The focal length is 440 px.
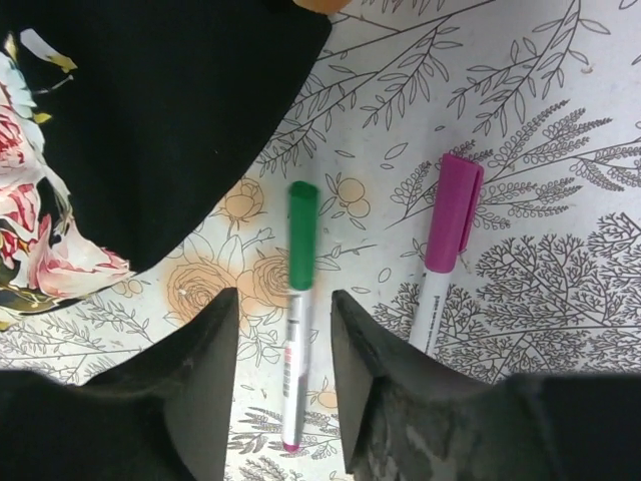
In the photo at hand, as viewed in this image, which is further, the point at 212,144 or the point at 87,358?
the point at 87,358

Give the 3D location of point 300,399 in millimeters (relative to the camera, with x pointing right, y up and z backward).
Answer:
(-10, -78, -212)

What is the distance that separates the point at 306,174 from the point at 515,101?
0.241ft

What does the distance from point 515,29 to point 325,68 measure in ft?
0.193

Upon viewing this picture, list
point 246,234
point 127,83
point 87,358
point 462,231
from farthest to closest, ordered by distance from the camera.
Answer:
point 87,358
point 246,234
point 462,231
point 127,83

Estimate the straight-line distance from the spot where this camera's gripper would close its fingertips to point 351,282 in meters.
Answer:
0.041

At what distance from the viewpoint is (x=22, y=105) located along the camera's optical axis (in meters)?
0.132

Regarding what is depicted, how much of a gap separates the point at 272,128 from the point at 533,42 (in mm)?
83

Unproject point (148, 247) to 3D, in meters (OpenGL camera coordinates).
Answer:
(-0.068, -0.003, -0.166)

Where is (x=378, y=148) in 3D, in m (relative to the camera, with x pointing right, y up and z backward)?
(0.020, 0.033, -0.157)

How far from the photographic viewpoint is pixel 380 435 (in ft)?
0.225

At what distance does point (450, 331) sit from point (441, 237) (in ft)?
0.153

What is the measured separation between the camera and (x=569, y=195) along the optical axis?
0.150 m

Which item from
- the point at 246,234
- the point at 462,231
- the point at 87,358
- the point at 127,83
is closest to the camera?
the point at 127,83

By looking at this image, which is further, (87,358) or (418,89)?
(87,358)

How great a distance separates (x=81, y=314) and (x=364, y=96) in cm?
18.6

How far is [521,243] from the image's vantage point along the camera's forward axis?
16.0cm

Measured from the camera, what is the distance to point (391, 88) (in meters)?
0.148

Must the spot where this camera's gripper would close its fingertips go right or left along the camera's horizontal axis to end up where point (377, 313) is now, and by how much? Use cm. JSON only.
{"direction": "right", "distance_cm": 3.6}

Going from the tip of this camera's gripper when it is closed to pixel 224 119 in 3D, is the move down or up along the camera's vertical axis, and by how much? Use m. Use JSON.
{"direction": "up", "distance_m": 0.057}

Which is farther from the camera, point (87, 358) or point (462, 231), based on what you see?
point (87, 358)

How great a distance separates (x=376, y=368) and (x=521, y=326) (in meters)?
0.115

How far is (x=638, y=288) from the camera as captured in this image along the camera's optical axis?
158 mm

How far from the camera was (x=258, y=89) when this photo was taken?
0.129 meters

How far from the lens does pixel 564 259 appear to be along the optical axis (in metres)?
0.159

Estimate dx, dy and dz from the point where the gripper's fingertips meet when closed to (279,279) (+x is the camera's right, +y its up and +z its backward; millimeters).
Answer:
(-6, 2, -40)

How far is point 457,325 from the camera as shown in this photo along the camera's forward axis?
179 millimetres
